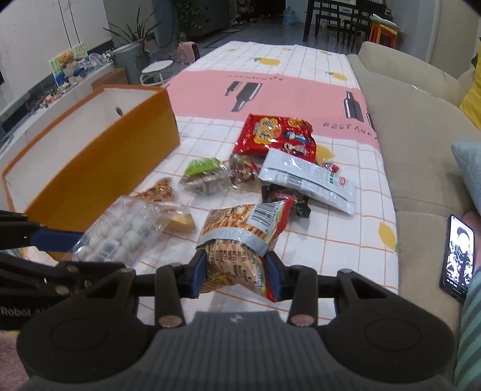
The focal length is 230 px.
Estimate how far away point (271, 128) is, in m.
0.346
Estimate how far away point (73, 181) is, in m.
0.231
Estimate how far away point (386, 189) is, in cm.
30.7
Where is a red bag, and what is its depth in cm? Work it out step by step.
Position in the image: (288, 135)
Edge pixels: (240, 132), (315, 141)
Size in the image = sqrt((315 - 240)^2 + (141 - 132)^2) = 76 px
Real size: about 11.9 cm
Depth = focal length * real size / size in the image = 230 * 11.9 / 76 = 36.0 cm
